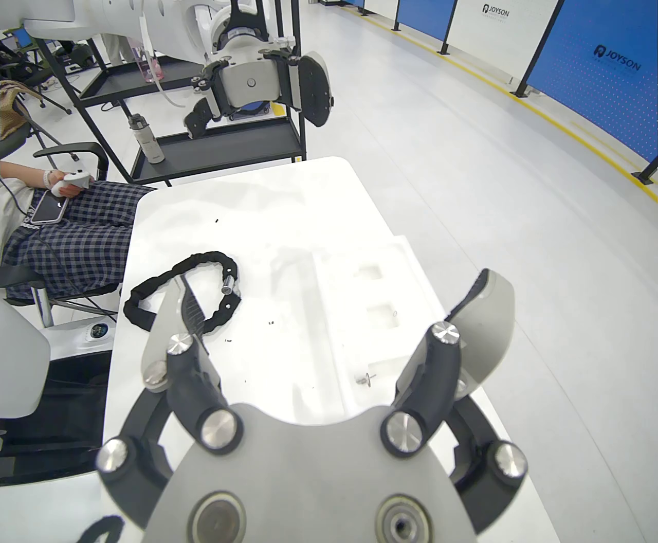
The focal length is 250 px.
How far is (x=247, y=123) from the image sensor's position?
1294 mm

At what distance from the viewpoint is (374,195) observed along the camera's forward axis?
1660mm

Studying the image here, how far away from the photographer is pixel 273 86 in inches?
9.69

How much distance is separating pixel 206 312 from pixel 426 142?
7.272 ft

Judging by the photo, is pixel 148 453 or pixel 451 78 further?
pixel 451 78

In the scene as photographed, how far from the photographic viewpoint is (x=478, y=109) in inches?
94.11

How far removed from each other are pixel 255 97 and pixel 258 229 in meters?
0.356

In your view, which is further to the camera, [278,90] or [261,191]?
[261,191]

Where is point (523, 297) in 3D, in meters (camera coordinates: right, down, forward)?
(1.002, 0.182, 1.165)

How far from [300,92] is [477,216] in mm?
1629

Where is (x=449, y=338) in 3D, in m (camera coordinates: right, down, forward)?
(0.041, 0.025, 0.078)

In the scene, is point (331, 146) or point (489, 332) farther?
point (331, 146)

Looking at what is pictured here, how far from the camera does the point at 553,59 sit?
2108mm

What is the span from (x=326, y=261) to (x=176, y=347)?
0.412m

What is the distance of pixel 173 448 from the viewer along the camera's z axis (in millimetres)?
347

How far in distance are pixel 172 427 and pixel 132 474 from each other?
1.338 feet

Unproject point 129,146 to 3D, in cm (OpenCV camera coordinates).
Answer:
(-156.3, -93.4, 191.1)

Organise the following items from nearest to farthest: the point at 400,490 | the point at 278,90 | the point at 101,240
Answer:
1. the point at 400,490
2. the point at 278,90
3. the point at 101,240

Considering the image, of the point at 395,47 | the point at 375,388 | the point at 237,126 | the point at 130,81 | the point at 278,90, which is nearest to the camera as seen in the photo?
the point at 278,90

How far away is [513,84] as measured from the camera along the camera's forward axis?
104.34 inches

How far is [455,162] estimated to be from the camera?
6.082ft

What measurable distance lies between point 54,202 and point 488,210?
80.82 inches

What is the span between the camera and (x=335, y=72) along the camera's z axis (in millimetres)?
3009
